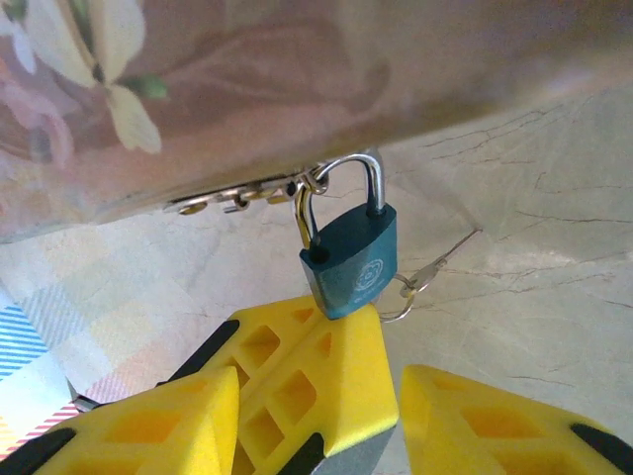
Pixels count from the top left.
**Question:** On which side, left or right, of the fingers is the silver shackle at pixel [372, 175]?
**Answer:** right

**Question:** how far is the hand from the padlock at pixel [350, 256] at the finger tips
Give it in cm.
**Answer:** 3.2 centimeters

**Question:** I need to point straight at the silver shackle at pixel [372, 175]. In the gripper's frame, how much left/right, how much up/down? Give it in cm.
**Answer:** 1.2 centimeters to the right, 4.6 centimeters up

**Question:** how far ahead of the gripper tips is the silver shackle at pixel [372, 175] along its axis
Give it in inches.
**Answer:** 0.7 inches

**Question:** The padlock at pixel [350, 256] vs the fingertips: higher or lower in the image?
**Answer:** higher

